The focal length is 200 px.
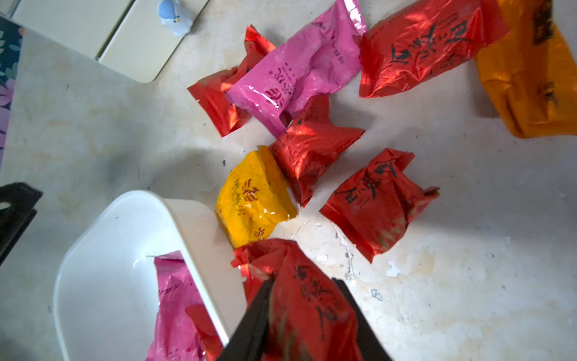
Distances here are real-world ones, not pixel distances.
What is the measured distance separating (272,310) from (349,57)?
7.19 inches

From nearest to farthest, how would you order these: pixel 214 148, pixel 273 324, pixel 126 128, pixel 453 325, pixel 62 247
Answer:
pixel 273 324 → pixel 453 325 → pixel 214 148 → pixel 126 128 → pixel 62 247

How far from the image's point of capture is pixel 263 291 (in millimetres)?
83

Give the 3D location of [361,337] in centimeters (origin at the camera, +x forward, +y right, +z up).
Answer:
(6.1, 2.1, -4.5)

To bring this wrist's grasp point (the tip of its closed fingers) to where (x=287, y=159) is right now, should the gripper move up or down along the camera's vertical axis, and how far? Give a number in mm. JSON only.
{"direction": "up", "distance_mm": 64}

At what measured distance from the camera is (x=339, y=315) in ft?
0.207

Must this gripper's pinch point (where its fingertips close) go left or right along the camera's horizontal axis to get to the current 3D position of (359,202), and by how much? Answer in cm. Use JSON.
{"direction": "right", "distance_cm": 5.0}

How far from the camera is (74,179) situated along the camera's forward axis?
289 mm

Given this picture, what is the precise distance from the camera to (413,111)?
0.167 m

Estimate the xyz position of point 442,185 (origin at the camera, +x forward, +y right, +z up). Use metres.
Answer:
(0.157, 0.117, -0.006)

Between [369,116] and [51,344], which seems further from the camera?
[51,344]

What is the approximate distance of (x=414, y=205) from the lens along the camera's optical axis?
137 mm

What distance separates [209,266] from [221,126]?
0.115 meters

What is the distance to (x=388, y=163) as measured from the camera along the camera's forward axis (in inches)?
5.75

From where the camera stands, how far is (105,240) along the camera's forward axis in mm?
196

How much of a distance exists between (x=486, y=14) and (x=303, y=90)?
0.120 metres

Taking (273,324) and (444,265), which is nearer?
(273,324)

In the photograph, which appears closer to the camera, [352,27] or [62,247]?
[352,27]

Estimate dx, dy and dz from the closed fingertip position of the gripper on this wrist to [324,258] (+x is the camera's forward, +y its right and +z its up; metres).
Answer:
(0.084, 0.029, -0.016)

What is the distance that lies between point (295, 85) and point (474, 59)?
5.53 inches

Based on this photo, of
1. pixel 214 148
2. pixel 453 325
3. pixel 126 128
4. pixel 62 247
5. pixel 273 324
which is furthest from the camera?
pixel 62 247

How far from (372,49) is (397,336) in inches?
8.31

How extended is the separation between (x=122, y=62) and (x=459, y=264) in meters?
0.360

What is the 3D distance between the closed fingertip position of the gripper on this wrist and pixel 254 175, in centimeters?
7.7

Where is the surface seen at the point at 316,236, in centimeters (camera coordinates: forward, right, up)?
(18.3, 2.2, -4.9)

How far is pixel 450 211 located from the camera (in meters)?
0.154

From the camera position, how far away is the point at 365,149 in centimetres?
17.5
